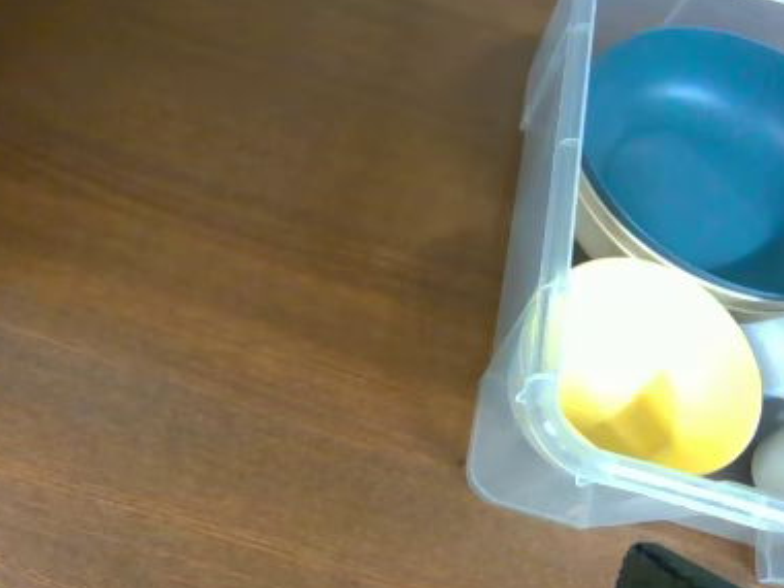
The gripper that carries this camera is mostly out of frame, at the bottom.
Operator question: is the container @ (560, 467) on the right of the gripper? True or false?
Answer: True.
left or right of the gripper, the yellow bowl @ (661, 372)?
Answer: right
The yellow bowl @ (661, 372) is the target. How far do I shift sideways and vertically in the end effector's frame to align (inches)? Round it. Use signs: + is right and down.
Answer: 8, 4
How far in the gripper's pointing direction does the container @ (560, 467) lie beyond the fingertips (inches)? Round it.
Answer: 6
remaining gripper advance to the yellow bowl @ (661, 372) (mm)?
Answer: 267
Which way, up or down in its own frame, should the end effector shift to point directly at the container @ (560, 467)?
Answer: down
